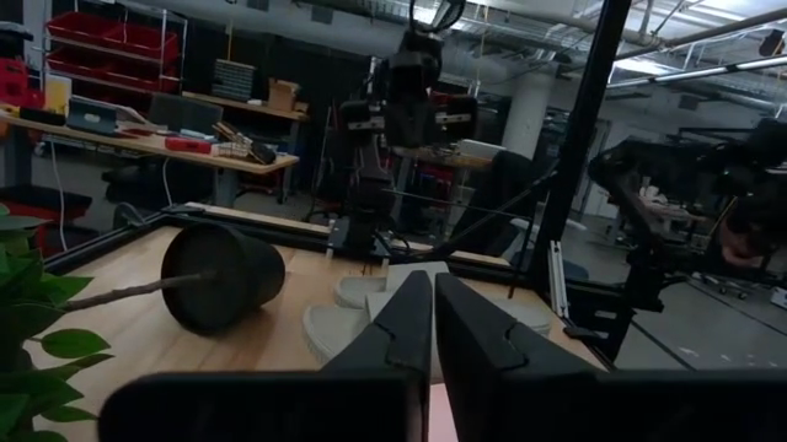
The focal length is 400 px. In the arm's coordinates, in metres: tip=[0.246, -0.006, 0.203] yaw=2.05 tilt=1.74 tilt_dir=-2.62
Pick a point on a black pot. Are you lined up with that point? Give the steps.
Black pot: at (209, 305)
Spot straight below the gripper: below the picture
Error right in the picture: about -0.187 m
Error up in the picture: about 0.315 m
Picture right, in the arm's axes = (cos(yaw), sin(yaw)) = (cos(2.05), sin(2.05)) = (-0.461, 0.887)
Picture up, in the arm's axes = (-sin(yaw), cos(yaw)) = (-0.887, -0.461)
Move = error right * picture right + error up * picture up = -0.187 * (-0.461, 0.887) + 0.315 * (-0.887, -0.461) = (-0.193, -0.311) m
New position = tip + move = (0.246, -0.006) + (-0.193, -0.311) = (0.053, -0.317) m
Distance to move = sqrt((-0.193)^2 + (-0.311)^2) = 0.366 m
Lined up (within 0.02 m)? 0.366 >= 0.02, so no
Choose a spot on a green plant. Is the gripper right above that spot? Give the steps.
Green plant: at (37, 292)
Spot straight below the gripper: below the picture
Error right in the picture: about -0.188 m
Error up in the picture: about 0.092 m
Picture right, in the arm's axes = (cos(yaw), sin(yaw)) = (cos(2.05), sin(2.05)) = (-0.461, 0.887)
Picture up, in the arm's axes = (-sin(yaw), cos(yaw)) = (-0.887, -0.461)
Move = error right * picture right + error up * picture up = -0.188 * (-0.461, 0.887) + 0.092 * (-0.887, -0.461) = (0.005, -0.209) m
New position = tip + move = (0.246, -0.006) + (0.005, -0.209) = (0.251, -0.215) m
Distance to move = sqrt(0.005^2 + (-0.209)^2) = 0.209 m
Lined up (within 0.02 m)? 0.209 >= 0.02, so no
